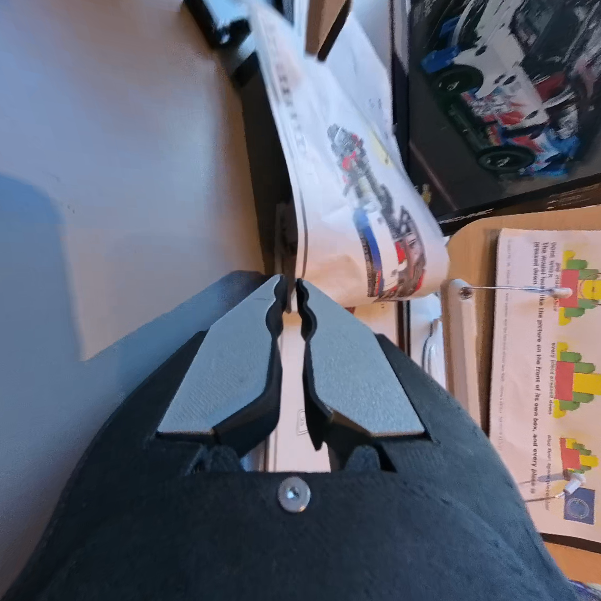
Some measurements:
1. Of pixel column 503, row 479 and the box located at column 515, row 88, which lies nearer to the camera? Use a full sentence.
Checking pixel column 503, row 479 against the box located at column 515, row 88, the one with less depth is pixel column 503, row 479.
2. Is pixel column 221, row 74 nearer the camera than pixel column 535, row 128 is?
yes
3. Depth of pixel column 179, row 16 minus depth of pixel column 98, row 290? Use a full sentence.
The additional distance from the camera to pixel column 179, row 16, beyond pixel column 98, row 290, is 3.7 cm.
